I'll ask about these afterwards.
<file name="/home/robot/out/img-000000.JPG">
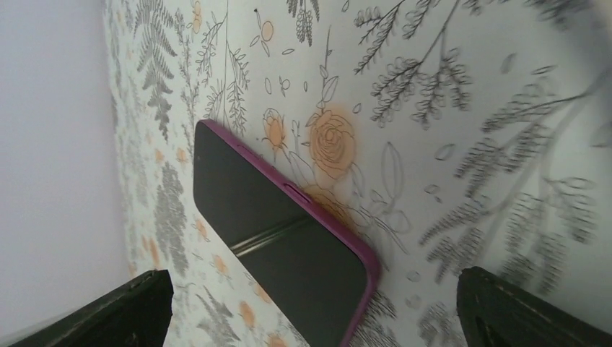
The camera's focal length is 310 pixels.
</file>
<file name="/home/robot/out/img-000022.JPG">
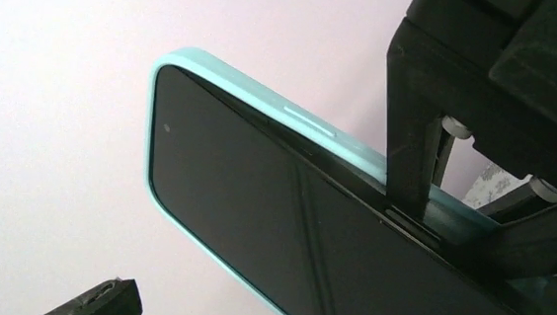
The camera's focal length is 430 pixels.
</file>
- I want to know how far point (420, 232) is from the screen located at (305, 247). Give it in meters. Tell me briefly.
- It comes to 0.039 m.
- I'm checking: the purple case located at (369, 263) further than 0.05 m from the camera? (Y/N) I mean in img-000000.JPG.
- Y
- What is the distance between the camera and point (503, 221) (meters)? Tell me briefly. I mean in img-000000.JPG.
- Looks like 0.089 m.
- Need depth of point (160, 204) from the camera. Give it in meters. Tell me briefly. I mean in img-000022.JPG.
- The camera is 0.176 m from point (160, 204).
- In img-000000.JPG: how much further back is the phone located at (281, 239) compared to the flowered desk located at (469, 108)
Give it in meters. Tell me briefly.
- Just about 0.066 m.
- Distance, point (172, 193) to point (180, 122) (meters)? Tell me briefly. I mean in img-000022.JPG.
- About 0.034 m apart.
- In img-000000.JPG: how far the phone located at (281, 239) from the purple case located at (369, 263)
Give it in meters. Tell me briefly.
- Just about 0.051 m.
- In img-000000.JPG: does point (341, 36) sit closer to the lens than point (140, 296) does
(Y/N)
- N
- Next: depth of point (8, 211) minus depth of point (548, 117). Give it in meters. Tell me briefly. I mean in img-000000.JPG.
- Close to 0.307 m.
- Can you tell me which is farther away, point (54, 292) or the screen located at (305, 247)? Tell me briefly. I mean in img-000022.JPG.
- Looks like point (54, 292).
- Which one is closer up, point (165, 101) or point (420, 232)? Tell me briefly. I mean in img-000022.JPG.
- Point (420, 232) is nearer the lens.
